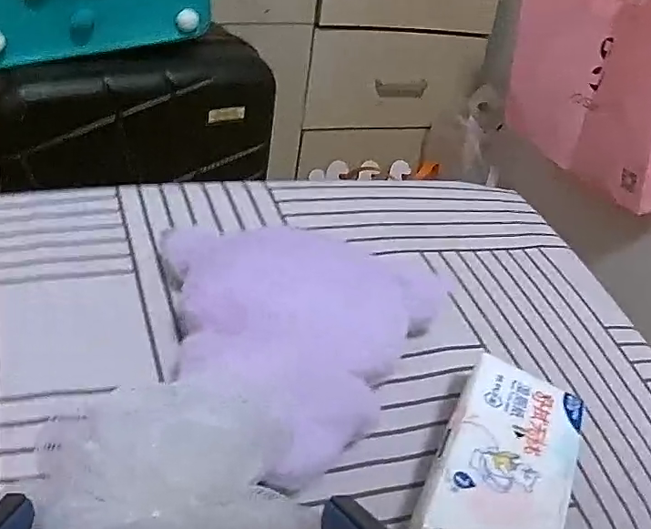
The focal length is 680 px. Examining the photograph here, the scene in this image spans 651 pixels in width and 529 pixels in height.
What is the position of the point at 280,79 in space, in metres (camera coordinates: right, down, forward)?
(-0.063, -0.298, 1.068)

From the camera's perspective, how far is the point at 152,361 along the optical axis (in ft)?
0.730

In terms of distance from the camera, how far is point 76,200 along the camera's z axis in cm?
29.0

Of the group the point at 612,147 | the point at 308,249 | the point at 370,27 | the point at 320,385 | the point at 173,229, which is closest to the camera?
the point at 320,385

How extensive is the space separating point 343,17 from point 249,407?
98.0cm

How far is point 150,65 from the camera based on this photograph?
29.86 inches

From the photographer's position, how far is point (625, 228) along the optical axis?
2.988ft

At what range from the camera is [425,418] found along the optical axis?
0.227m

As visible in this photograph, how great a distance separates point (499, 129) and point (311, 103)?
1.067 ft

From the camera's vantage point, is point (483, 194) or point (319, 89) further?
point (319, 89)

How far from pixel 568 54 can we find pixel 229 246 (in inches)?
32.01

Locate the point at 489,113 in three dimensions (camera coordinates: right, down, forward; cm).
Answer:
(29.2, -26.4, 114.7)

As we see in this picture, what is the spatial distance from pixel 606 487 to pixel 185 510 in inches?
6.26

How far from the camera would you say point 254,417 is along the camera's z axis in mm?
158

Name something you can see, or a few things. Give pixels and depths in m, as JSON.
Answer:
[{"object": "black suitcase", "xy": [128, 116], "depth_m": 0.748}]

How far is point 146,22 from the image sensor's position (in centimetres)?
74.8

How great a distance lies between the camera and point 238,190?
0.318 m

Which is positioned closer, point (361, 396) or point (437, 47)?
point (361, 396)
